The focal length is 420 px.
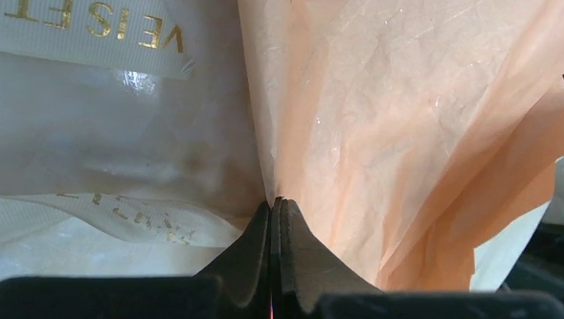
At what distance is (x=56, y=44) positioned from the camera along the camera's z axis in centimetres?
11.3

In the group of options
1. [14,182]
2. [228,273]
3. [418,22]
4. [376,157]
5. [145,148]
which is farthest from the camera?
[376,157]

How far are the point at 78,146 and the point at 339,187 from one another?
4.31 inches

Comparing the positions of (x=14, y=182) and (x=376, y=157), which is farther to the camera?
(x=376, y=157)

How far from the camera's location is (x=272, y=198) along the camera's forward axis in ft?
0.482

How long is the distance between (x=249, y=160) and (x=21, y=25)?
0.322 ft

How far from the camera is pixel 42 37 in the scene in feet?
0.360

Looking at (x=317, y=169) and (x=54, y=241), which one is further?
(x=317, y=169)

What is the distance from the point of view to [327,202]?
0.187m

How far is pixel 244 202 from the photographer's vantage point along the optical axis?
189 mm

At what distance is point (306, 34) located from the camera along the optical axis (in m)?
0.148

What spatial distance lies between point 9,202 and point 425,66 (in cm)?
16.5

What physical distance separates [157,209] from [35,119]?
5.3 centimetres

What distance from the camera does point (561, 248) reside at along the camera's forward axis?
0.271 m

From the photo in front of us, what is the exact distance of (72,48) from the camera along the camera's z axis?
11.6cm

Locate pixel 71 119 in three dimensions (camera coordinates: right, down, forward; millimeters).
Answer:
(-64, -12, 124)

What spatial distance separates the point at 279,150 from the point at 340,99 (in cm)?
4.2

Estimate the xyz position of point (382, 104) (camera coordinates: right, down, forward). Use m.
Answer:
(0.044, -0.024, 0.182)

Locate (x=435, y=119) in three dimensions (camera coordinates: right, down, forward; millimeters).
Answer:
(73, -19, 198)

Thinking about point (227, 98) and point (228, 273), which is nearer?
point (228, 273)

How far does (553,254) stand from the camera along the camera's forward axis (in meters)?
0.273

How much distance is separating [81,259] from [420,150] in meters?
0.157

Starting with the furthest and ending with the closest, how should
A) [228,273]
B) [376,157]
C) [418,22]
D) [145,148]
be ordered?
1. [376,157]
2. [418,22]
3. [145,148]
4. [228,273]
